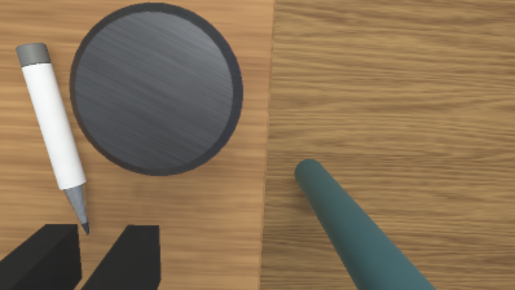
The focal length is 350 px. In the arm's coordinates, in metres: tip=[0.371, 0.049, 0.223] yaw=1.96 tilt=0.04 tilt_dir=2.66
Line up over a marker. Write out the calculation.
Marker: pixel (54, 126)
Going straight down, the gripper lands at: (165, 167)
Error right in the picture ~ -0.070 m
Error up in the picture ~ 0.033 m
Picture right, in the arm's axes = (cos(yaw), sin(yaw)) = (cos(1.96), sin(1.96)) = (-0.379, 0.925)
Picture up, in the arm's axes = (-sin(yaw), cos(yaw)) = (-0.925, -0.379)
Move = error right * picture right + error up * picture up = -0.070 * (-0.379, 0.925) + 0.033 * (-0.925, -0.379) = (-0.004, -0.077) m
Target = tip + move = (0.371, 0.049) + (-0.004, -0.077) = (0.367, -0.028) m
Length of the move = sqrt((-0.004)**2 + (-0.077)**2) = 0.077 m
Lined up already (within 0.02 m)? 0.077 >= 0.02, so no
